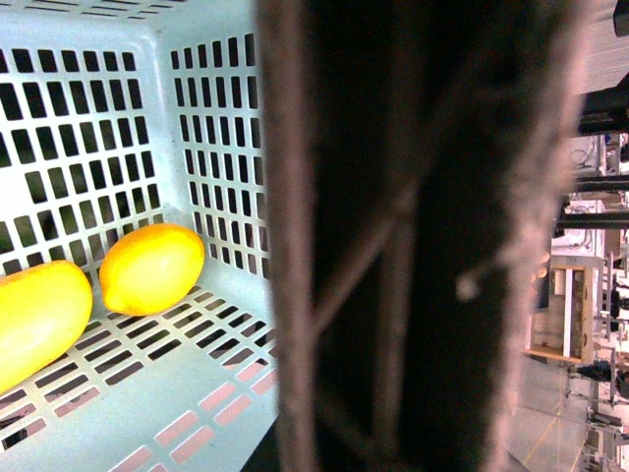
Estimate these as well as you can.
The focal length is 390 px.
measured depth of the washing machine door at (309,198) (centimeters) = not in this picture
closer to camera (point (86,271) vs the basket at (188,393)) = basket at (188,393)
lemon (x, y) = (152,266)
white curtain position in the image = no white curtain in this image
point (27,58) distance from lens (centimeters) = 23.5
